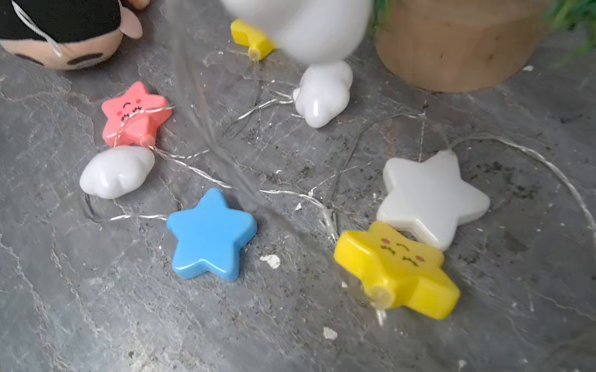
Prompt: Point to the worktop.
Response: (205, 349)

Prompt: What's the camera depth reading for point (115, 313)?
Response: Around 19.6 cm.

